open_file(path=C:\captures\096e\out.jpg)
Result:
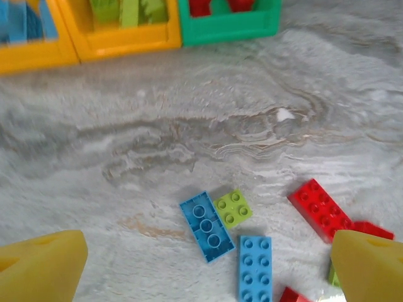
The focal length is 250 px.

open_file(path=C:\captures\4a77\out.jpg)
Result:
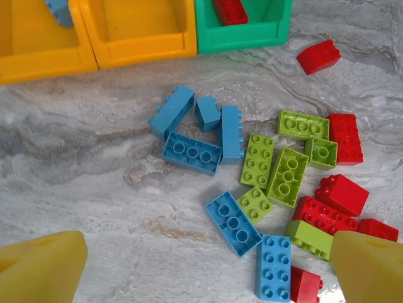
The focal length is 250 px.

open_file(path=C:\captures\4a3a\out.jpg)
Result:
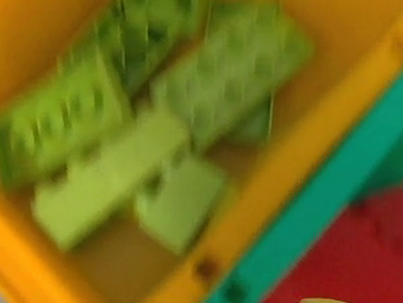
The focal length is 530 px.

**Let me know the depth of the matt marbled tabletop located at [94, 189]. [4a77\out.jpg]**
About 279 mm.

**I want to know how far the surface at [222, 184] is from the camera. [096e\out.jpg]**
The surface at [222, 184] sits about 279 mm away.

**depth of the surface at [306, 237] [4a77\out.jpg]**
I'd say 254 mm.

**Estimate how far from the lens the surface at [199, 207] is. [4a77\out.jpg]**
Somewhere near 284 mm.

